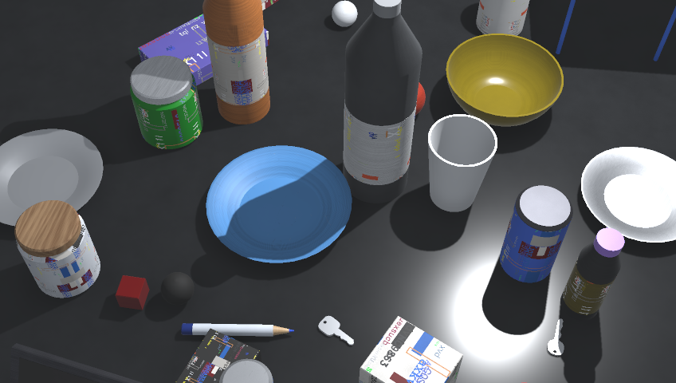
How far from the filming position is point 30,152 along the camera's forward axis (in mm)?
1147

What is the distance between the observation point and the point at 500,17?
1263mm

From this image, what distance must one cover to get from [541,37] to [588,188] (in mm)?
313

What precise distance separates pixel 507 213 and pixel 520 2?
34.5cm

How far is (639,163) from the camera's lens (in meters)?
1.138

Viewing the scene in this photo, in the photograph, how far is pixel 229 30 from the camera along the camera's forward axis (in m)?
1.050

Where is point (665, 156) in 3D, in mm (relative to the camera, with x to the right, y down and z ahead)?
(446, -47, 1133)

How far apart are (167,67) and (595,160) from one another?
1.937 ft

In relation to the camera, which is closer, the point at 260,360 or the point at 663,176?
the point at 260,360

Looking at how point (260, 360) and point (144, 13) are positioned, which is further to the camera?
point (144, 13)

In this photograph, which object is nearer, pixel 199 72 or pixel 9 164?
pixel 9 164

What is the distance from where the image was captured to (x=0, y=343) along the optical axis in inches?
38.62

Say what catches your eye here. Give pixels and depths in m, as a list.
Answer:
- block [132, 292]: 0.991 m
- plate [633, 192]: 1.117 m

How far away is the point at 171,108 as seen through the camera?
109.4 cm

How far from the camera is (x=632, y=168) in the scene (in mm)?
1138

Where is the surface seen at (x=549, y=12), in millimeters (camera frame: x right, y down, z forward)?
(342, -289, 1341)

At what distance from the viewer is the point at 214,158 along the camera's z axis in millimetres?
1153

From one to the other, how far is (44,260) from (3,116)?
0.345m
